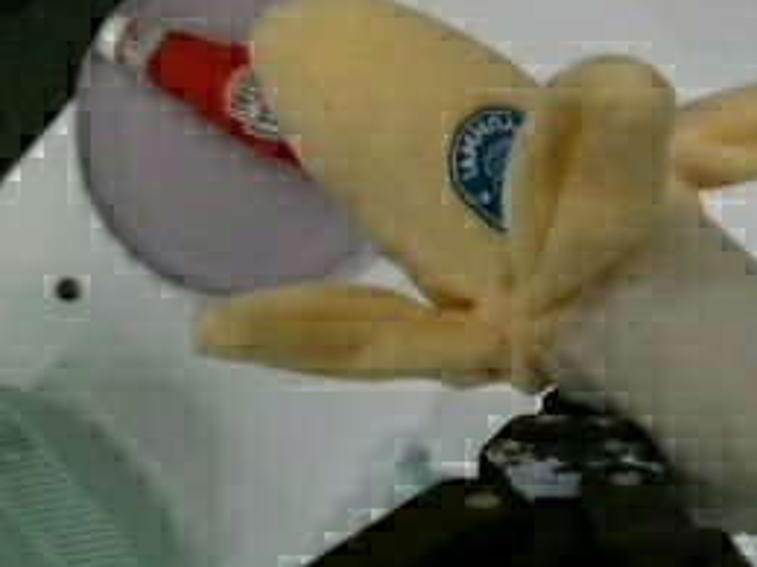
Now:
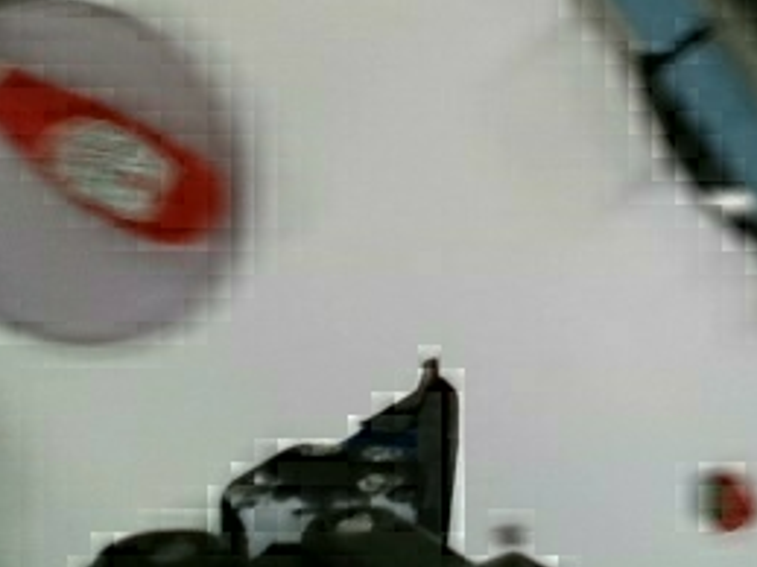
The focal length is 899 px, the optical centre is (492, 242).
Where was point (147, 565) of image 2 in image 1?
on the gripper
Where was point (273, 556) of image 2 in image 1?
on the gripper
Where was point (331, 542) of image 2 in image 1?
on the gripper
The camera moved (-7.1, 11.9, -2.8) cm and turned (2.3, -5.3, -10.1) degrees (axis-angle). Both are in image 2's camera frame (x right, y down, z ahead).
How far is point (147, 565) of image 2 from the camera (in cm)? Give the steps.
In image 1: it moves with the camera, so can't triangulate
Depth: about 9.4 cm
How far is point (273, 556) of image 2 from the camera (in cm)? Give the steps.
In image 1: it moves with the camera, so can't triangulate
Depth: about 10.4 cm
